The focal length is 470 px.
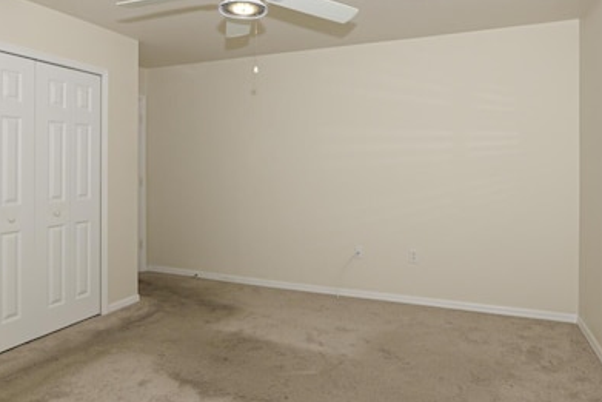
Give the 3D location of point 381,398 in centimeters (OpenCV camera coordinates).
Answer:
(44, 110, 275)

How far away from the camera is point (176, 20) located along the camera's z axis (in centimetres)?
365

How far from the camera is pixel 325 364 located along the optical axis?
3.18 meters

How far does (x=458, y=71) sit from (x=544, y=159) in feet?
3.44

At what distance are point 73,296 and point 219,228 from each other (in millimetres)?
1838

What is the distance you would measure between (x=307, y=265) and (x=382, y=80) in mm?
2019

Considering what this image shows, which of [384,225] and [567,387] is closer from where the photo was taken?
[567,387]

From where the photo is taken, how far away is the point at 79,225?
3.80 m

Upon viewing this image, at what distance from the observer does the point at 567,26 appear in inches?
151

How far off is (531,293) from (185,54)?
4.01 meters

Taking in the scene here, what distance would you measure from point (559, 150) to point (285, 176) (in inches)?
99.4

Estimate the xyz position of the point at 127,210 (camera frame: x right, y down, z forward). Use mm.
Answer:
(-1623, 78, 4284)

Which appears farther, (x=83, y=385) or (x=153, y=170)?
(x=153, y=170)

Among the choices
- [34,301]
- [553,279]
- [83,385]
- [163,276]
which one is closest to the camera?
[83,385]

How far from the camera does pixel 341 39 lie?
428cm

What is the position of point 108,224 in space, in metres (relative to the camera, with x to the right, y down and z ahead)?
(-1.70, 0.20, 4.06)

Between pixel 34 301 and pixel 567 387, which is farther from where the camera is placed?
pixel 34 301

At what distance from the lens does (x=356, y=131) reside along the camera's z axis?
15.2 ft

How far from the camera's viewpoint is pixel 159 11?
3.41 m

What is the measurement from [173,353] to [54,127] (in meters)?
1.92

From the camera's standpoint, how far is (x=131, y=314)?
4.08 meters

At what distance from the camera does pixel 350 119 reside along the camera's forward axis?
15.2 feet

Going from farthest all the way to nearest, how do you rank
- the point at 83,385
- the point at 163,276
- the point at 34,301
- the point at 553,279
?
the point at 163,276 > the point at 553,279 > the point at 34,301 > the point at 83,385
